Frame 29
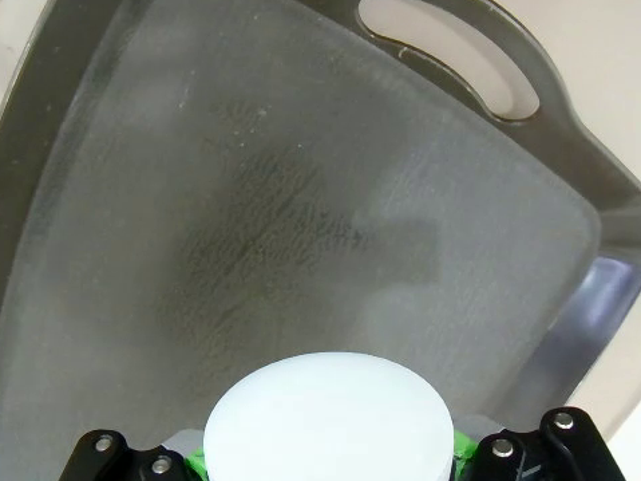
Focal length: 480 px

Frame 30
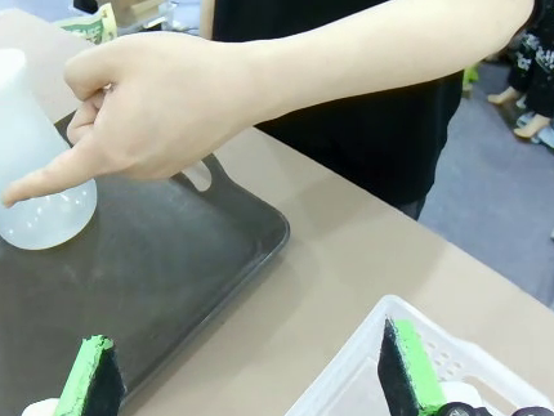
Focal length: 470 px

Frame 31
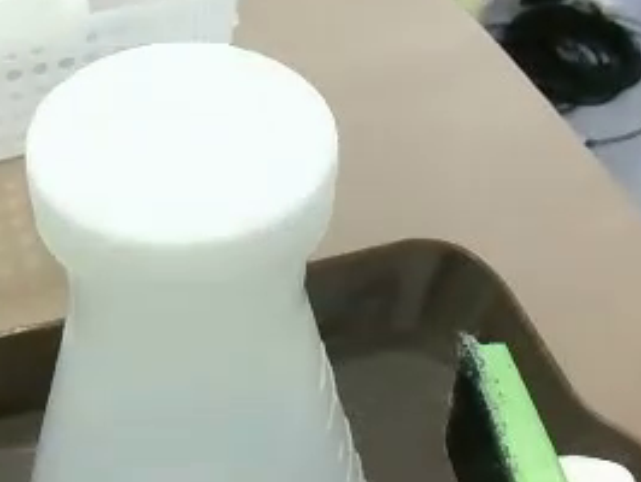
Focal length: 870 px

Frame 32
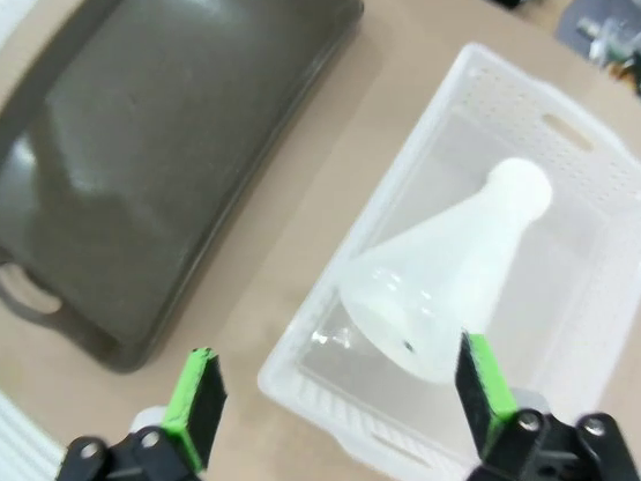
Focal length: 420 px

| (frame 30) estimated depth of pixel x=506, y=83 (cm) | 228.6 |
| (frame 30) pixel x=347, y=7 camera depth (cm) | 43.3 |
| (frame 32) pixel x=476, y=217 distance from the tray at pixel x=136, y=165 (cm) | 28.1 |
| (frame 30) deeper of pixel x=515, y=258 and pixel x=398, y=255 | pixel x=515, y=258 |
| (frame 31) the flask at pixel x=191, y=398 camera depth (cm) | 15.2 |
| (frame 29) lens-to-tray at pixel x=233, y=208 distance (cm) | 19.6 |
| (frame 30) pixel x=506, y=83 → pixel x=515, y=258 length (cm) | 121.3 |
